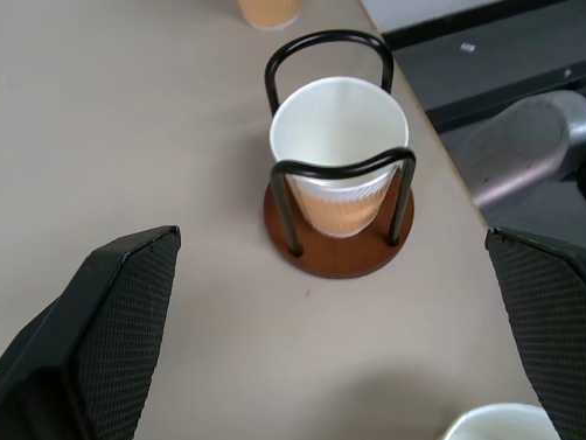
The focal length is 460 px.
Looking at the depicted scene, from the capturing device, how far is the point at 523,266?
9.1 centimetres

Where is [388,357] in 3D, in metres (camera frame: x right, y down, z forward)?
(0.060, 0.087, 0.293)

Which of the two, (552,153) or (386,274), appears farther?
(552,153)

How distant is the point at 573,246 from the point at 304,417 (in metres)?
0.237

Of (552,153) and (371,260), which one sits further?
(552,153)

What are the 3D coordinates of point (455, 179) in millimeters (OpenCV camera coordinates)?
(117, -29, 330)

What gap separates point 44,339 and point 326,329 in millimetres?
254

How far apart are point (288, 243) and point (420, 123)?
0.140 metres

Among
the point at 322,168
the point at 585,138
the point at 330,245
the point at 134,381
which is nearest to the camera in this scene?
the point at 134,381

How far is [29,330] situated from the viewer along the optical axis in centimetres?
6.4

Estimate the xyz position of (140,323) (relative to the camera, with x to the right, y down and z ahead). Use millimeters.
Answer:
(-27, 18, 80)

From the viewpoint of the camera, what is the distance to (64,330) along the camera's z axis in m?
0.063

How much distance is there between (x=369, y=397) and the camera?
11.25 inches

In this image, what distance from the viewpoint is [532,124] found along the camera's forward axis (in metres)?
0.463

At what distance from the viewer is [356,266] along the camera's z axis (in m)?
0.301

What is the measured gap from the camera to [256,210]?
0.337 meters

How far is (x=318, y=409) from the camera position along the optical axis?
0.938ft

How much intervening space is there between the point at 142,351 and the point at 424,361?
0.244 m

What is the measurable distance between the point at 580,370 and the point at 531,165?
0.445 metres

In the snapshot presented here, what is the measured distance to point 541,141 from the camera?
1.499 ft

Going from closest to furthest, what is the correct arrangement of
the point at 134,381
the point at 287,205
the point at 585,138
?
the point at 134,381, the point at 287,205, the point at 585,138

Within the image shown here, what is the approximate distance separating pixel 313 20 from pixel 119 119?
187 millimetres

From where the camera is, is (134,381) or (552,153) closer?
(134,381)
